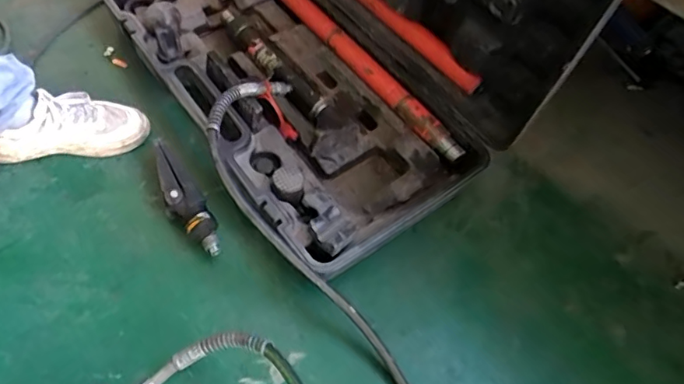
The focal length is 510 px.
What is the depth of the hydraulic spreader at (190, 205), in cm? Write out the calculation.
Endpoints: (153, 143), (220, 251)
Real size ~ 20.1 cm
Size in the image = sqrt((220 - 153)**2 + (251 - 143)**2) = 127 px
Depth = focal length * real size / size in the image = 510 * 20.1 / 127 = 80.7 cm
